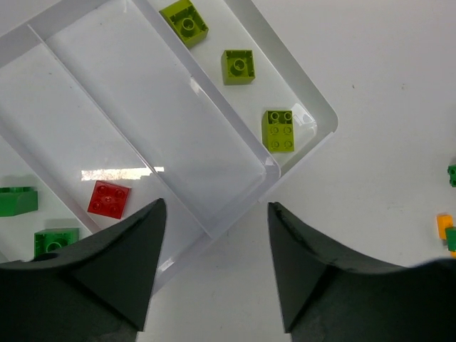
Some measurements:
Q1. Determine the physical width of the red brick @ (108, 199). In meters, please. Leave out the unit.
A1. 0.03

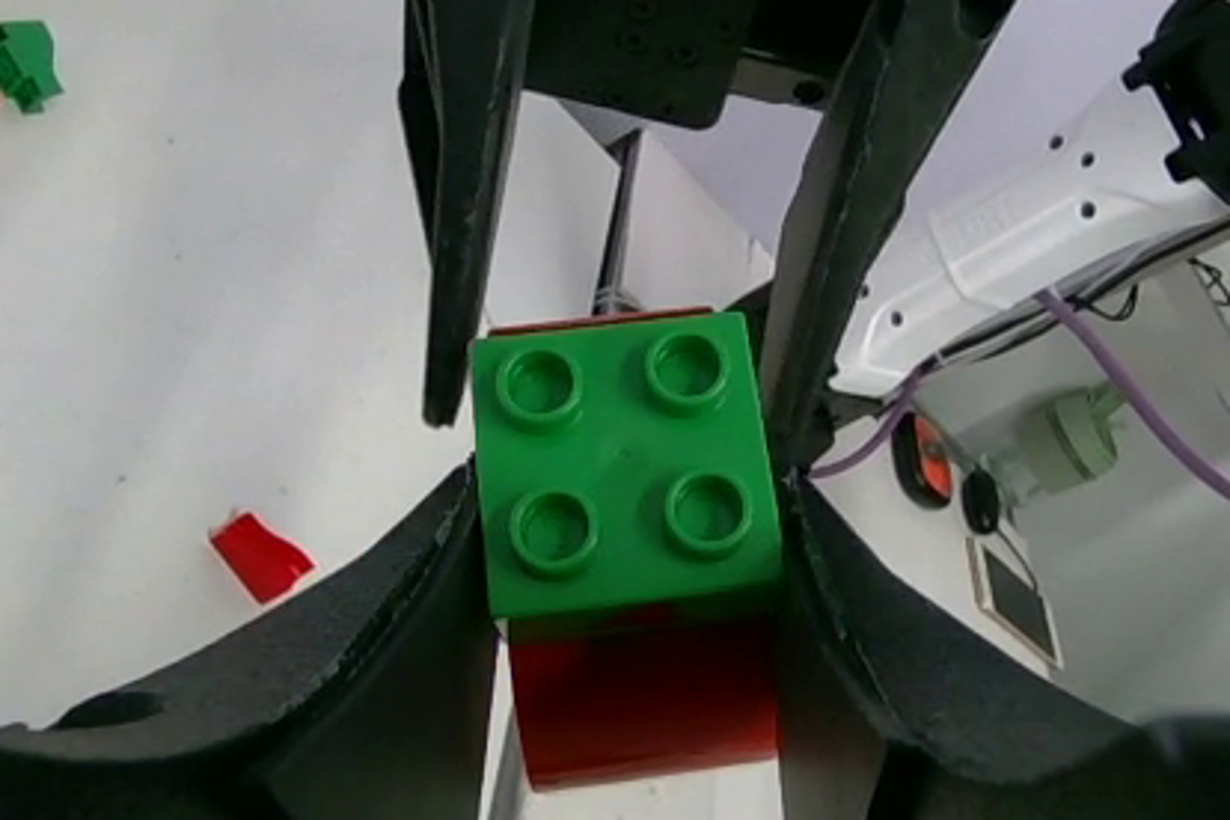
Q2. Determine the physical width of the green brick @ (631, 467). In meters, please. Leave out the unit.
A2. 0.03

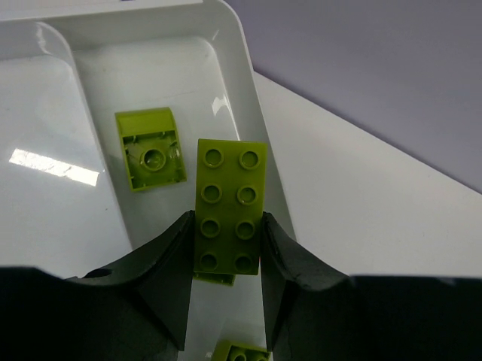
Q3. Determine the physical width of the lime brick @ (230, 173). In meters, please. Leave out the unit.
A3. 0.03

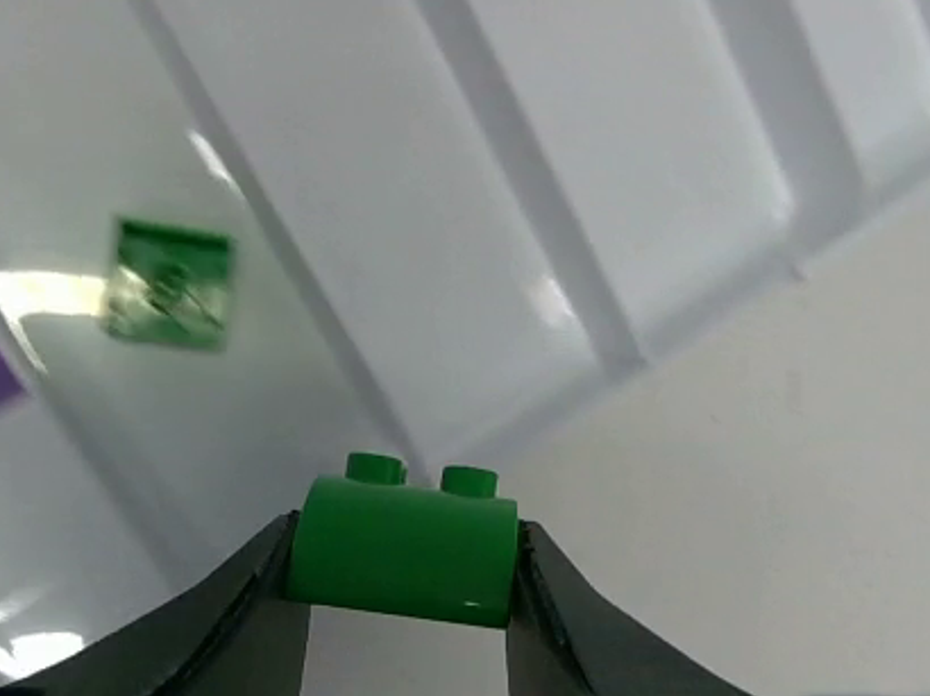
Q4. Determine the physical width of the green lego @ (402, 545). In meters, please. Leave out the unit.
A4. 0.02

